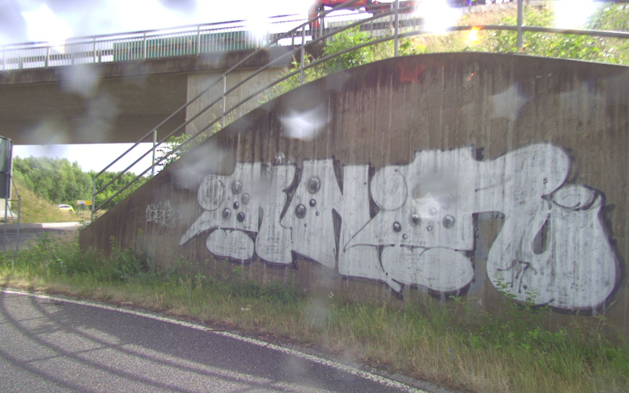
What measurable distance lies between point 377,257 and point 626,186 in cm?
303

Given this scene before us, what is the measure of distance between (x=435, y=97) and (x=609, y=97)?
76.8 inches

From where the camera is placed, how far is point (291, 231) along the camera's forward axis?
699cm

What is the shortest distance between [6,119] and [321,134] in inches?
700

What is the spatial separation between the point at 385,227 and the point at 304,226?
1480 mm

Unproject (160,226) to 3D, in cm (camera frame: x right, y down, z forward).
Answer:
(-335, 64, 844)

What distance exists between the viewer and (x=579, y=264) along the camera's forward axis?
4629 millimetres

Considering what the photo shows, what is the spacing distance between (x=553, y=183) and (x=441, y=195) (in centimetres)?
132

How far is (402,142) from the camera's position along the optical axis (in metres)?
6.00

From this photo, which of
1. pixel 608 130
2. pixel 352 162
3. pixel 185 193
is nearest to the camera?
pixel 608 130

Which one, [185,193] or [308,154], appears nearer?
[308,154]

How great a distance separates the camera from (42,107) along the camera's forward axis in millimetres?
16264

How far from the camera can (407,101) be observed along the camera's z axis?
19.5 feet

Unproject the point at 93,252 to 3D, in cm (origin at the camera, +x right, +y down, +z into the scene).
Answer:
(-497, 123, 864)

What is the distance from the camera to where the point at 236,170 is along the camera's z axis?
25.2 ft

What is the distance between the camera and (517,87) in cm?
515

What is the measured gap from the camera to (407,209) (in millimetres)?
5874

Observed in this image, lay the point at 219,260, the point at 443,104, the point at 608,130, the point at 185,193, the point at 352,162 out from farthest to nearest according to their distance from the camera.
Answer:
1. the point at 185,193
2. the point at 219,260
3. the point at 352,162
4. the point at 443,104
5. the point at 608,130

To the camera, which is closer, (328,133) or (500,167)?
(500,167)

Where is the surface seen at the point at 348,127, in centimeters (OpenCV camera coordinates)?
(55, -110, 653)

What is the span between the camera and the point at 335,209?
6.60m

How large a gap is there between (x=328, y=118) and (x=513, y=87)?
2763 millimetres

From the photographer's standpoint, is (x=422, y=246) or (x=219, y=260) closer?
(x=422, y=246)
